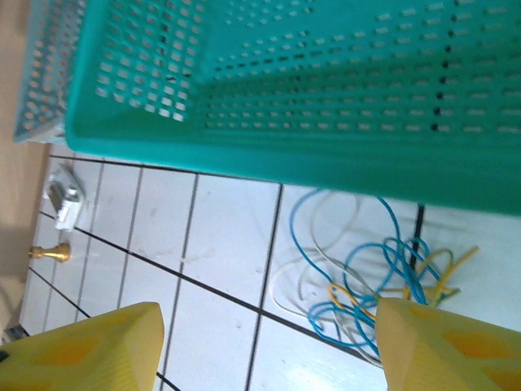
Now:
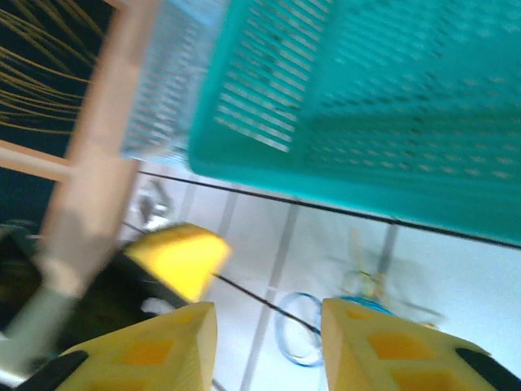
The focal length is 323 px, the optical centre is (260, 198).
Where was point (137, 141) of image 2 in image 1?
[31, 121]
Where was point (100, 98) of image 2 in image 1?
out of view
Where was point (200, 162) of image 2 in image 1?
[79, 139]
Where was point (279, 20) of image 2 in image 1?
out of view
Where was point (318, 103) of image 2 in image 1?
[210, 67]
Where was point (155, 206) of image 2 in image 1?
[65, 190]
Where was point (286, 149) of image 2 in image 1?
[181, 118]
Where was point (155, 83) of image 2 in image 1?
[45, 55]
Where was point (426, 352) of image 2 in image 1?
on the gripper
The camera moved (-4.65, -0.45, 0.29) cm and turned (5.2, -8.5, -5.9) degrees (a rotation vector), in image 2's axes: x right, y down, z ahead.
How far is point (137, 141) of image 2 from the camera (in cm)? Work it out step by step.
Same point in image 1: (31, 121)
Lens distortion: small
Without the rotation = (31, 121) rotated by (-5.2, 8.5, 5.9) degrees = (106, 138)
Shift in x = 106 - 137 = -31 px
Pixels from centre = 106 - 260 = -154 px
Depth = (focal length * move right - pixels from centre * move ahead) / shift = (323 * (-4.65) - (-154) * 0.29) / (-31) = (-1501.95 - (-44.66)) / (-31) = -1457.29 / (-31) = 47.0 cm
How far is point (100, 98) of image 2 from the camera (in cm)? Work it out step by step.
Same point in image 1: out of view, so can't triangulate
Depth: about 62.1 cm
